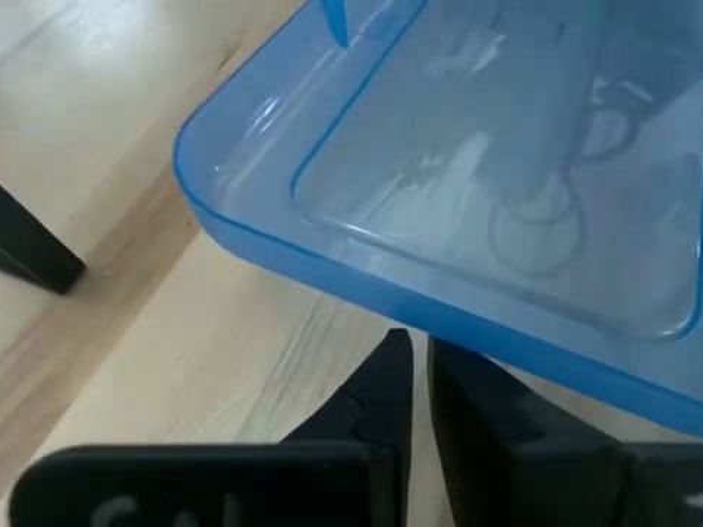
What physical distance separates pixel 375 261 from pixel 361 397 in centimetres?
7.0

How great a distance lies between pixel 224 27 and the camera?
0.747 ft

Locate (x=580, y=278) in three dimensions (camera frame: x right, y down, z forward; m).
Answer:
(0.066, 0.004, 0.133)

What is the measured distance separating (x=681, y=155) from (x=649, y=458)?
0.524 ft

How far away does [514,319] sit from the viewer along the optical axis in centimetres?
12.8

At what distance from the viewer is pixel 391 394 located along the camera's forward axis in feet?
0.236

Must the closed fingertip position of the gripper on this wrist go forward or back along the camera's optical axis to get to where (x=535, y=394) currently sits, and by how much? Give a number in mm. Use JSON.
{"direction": "back", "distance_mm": 38}

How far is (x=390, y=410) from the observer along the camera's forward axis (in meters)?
0.067

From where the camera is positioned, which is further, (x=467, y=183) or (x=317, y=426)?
(x=467, y=183)

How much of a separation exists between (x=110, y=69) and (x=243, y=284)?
136mm

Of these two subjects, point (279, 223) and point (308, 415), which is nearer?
point (308, 415)

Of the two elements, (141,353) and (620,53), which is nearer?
(141,353)

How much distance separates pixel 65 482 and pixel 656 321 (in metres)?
0.137

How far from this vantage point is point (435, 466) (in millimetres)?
116

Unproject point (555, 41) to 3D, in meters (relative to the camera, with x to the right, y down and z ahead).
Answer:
(0.084, -0.091, 0.189)

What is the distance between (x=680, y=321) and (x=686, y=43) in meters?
0.132

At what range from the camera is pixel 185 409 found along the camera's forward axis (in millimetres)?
129

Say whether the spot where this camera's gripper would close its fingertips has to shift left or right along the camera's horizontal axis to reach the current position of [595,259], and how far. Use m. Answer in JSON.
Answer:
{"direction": "right", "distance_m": 0.056}

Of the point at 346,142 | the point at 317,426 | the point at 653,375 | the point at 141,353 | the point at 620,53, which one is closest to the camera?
the point at 317,426

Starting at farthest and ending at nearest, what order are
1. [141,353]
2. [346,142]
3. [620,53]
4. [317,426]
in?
[620,53], [346,142], [141,353], [317,426]

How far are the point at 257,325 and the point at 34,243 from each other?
63mm

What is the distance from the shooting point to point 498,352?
10.1cm

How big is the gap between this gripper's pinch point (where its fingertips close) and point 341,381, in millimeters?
30

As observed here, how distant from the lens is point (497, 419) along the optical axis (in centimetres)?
6.3

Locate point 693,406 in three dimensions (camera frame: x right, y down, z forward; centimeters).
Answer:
(8.0, 3.4, 10.6)

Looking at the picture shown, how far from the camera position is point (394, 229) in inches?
5.65

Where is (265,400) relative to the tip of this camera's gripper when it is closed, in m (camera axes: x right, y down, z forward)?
(-0.039, 0.017, 0.020)
